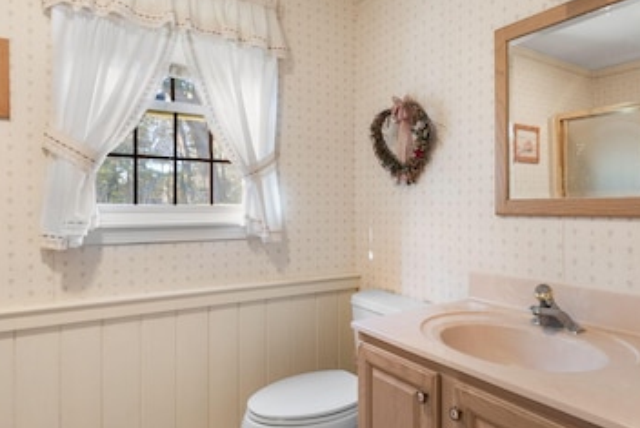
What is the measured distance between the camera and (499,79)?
1.56 m

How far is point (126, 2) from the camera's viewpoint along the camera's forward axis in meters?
1.83

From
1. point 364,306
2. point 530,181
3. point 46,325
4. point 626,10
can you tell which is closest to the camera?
point 626,10

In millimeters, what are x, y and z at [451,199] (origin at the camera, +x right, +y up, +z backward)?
(577, 65, -1817)

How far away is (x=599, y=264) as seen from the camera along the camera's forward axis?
129 centimetres

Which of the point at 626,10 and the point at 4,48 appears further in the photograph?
the point at 4,48

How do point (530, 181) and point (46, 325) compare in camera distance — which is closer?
point (530, 181)

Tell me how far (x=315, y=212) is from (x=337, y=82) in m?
0.70

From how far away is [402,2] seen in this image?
2.05 m

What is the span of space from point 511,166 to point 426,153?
0.44 meters

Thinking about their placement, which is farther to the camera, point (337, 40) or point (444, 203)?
point (337, 40)

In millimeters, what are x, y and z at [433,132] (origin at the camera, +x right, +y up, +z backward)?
(517, 365, -1885)

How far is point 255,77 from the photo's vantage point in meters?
2.11

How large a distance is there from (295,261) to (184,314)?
56 centimetres

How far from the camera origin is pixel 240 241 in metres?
2.14

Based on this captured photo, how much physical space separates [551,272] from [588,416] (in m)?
0.75

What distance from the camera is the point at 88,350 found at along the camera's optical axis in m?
1.84

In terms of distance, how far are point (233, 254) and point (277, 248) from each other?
0.70ft

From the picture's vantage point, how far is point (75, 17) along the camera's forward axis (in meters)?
1.77

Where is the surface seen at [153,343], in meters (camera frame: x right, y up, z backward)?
(-0.67, -0.53, -1.95)

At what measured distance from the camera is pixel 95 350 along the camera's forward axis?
1854 millimetres

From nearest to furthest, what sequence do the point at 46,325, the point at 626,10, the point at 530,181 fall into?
the point at 626,10
the point at 530,181
the point at 46,325

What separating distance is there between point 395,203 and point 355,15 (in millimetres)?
1085
